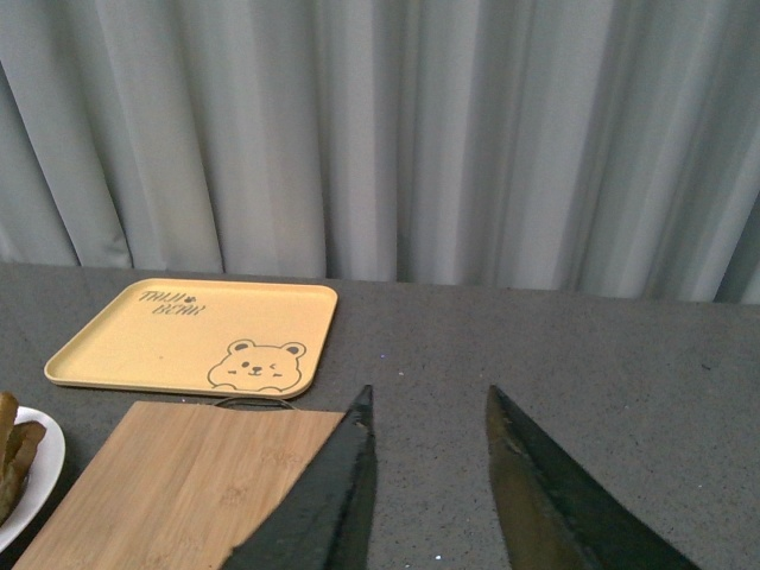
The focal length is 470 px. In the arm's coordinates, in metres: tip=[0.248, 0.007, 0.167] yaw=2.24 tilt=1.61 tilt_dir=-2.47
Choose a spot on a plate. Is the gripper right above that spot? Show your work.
Plate: pixel (45, 468)
Spot straight below the gripper: below the image
Offset right in the image ≈ -0.297 m
Offset up in the image ≈ 0.200 m
Image right, in the arm's axes = (cos(yaw), sin(yaw)) = (cos(2.24), sin(2.24)) = (-0.620, 0.784)
Image up, in the arm's axes = (-sin(yaw), cos(yaw)) = (-0.784, -0.620)
Move = offset right × image right + offset up × image up = -0.297 × (-0.620, 0.784) + 0.200 × (-0.784, -0.620) = (0.027, -0.357) m
Target = tip + move = (0.248, 0.007) + (0.027, -0.357) = (0.275, -0.350) m
Length of the move = √(0.027² + (-0.357)²) = 0.358 m
Lined up (within 0.02 m)? 0.358 ≥ 0.02, so no
